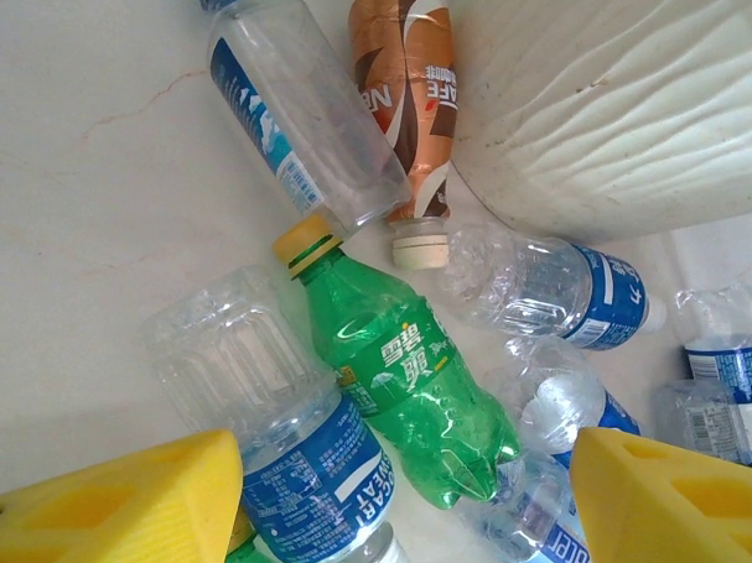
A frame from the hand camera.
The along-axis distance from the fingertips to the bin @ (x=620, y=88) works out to 6.3 inches.
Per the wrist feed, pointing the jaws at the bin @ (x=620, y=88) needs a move up.
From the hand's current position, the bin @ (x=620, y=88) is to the right.
